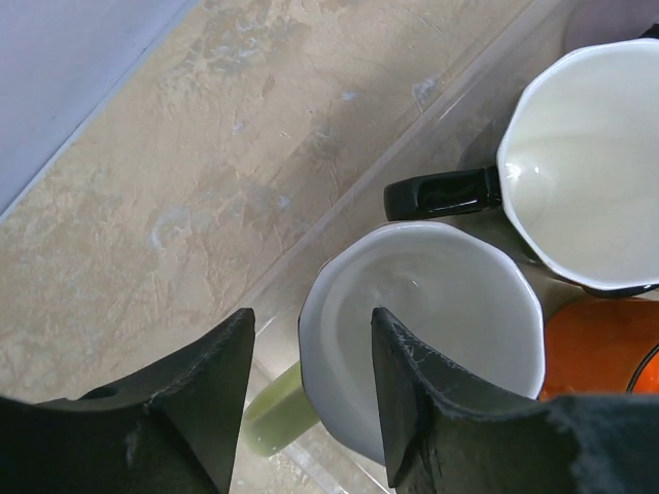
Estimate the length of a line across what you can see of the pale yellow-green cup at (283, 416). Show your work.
Actual span ≈ 2.3 cm
Edge pixels: (263, 390), (299, 436)
Span in the image = √((299 - 263)² + (436 - 390)²) = 58 px
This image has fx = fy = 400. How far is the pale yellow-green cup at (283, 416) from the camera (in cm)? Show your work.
Distance from the camera = focal length · actual span / span in the image = 400 · 2.3 / 58 = 15.9 cm
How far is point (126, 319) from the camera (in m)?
0.247
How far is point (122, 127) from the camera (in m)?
0.247
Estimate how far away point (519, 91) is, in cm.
24.5
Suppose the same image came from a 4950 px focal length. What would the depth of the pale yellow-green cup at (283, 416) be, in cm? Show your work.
Distance from the camera = focal length · actual span / span in the image = 4950 · 2.3 / 58 = 196.3 cm
